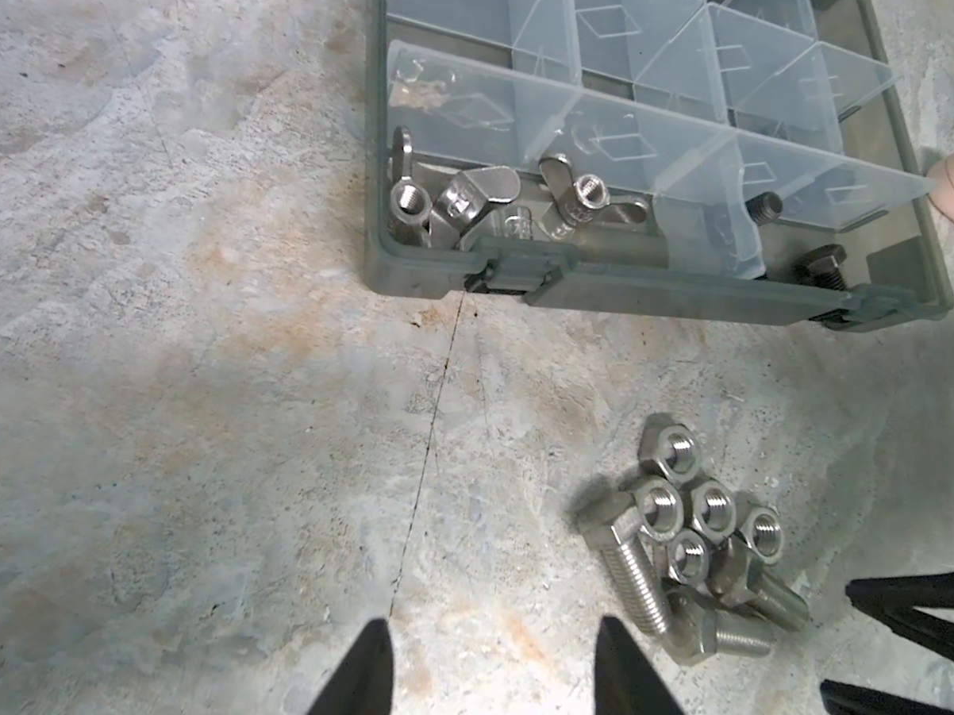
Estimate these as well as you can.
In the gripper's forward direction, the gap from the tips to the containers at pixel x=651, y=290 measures 5 inches.
